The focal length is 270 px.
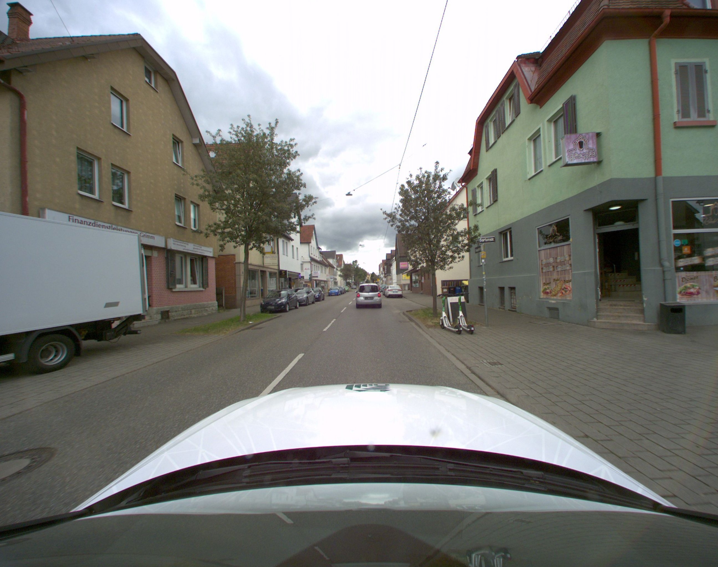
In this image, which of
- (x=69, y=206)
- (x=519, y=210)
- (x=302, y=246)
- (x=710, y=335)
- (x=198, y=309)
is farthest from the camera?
(x=302, y=246)

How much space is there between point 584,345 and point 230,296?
1959cm

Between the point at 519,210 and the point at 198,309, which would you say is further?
the point at 198,309

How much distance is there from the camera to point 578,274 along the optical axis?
8.25m

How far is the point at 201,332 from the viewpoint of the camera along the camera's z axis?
947cm

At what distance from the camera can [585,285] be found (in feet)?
26.3

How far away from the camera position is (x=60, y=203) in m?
8.21

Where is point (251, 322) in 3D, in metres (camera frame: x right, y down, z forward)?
(-4.91, 1.76, 11.67)

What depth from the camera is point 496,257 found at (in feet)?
44.7

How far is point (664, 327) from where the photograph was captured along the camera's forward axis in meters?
6.61

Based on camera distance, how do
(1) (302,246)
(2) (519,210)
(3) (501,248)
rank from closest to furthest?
(2) (519,210) < (3) (501,248) < (1) (302,246)

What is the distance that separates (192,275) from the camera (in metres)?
15.0

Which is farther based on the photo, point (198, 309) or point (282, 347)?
point (198, 309)

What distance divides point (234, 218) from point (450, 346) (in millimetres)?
9222

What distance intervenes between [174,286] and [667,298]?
17871mm

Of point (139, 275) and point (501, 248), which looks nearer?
point (139, 275)

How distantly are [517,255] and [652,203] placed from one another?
15.6 feet

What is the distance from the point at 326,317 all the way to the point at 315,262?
117 ft

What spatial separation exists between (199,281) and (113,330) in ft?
28.3

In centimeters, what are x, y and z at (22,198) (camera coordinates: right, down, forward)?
(-929, -223, 732)

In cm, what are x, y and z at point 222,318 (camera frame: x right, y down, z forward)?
(-730, 188, 1389)

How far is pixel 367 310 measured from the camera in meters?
15.7

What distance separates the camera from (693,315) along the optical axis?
695 centimetres
